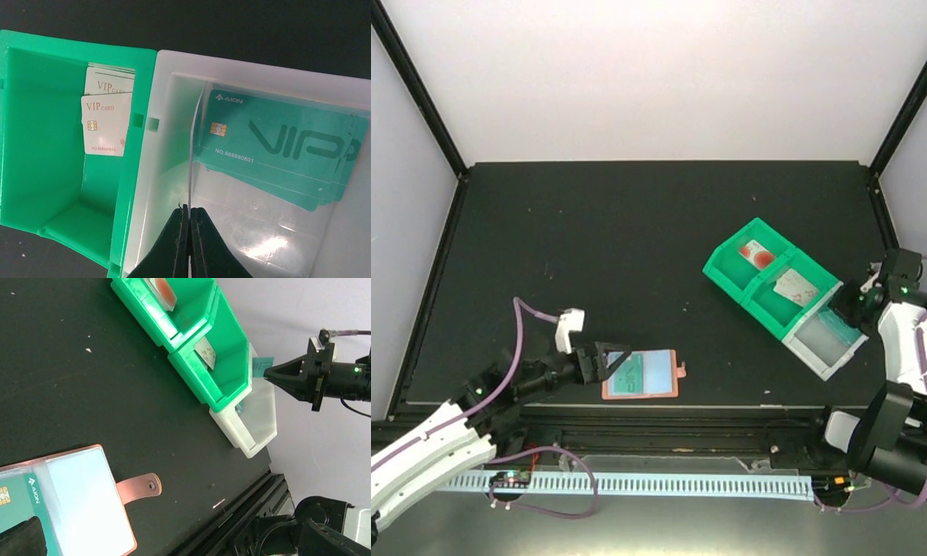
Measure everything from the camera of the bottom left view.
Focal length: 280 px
[request] Tell me the sideways offset of the small green light near [357, 370] relative to the end effector.
[reply] Approximately 0.274 m to the right.
[request] How far does the TCP still need to travel forward to reach the level of the small green light near [357, 370]?
[reply] 0.351 m.
